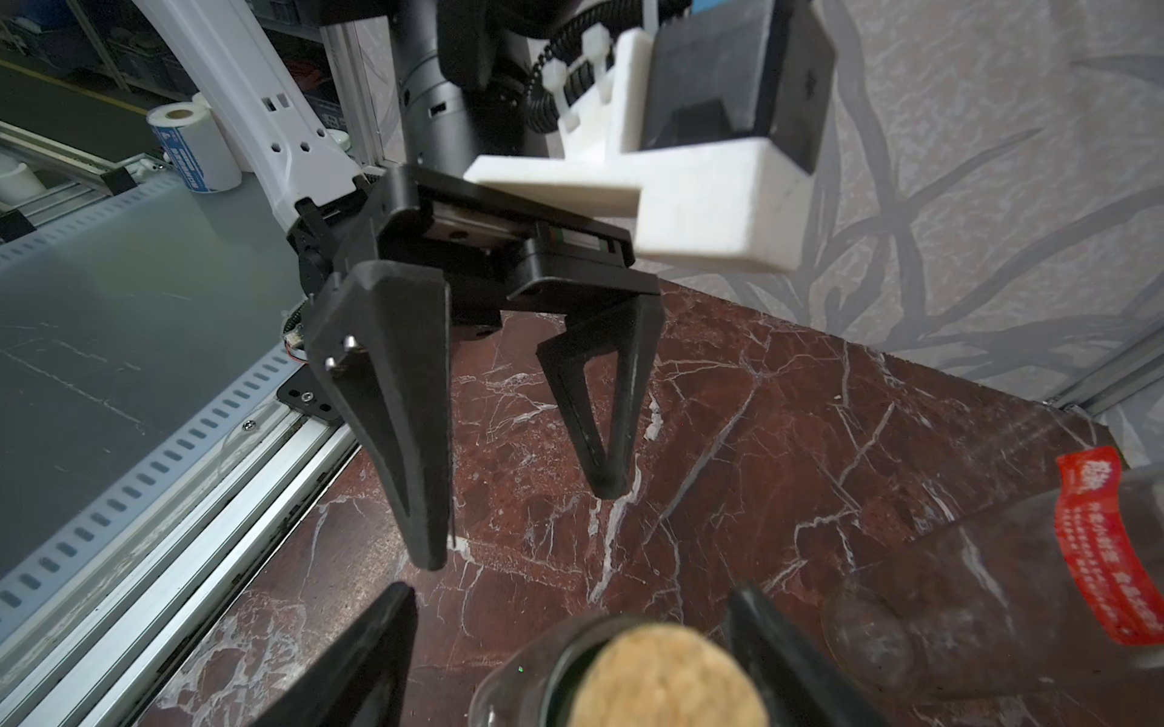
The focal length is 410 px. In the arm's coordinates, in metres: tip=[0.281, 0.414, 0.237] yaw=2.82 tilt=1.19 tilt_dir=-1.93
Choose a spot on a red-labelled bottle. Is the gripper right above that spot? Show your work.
Red-labelled bottle: pixel (976, 597)
Going straight down, the gripper lands at: (534, 700)
Error right in the picture ~ 0.213 m
Error up in the picture ~ 0.032 m
Picture right, in the arm's axes = (cos(yaw), sin(yaw)) = (cos(2.82), sin(2.82)) = (-0.949, 0.316)
Picture up, in the arm's axes = (-sin(yaw), cos(yaw)) = (-0.316, -0.949)
Move = error right * picture right + error up * picture up = 0.213 * (-0.949, 0.316) + 0.032 * (-0.316, -0.949) = (-0.212, 0.037) m
Target = tip + move = (0.281, 0.414) + (-0.212, 0.037) = (0.069, 0.451) m
Distance to move = sqrt((-0.212)**2 + 0.037**2) = 0.215 m
Lined up (within 0.02 m)? 0.215 >= 0.02, so no
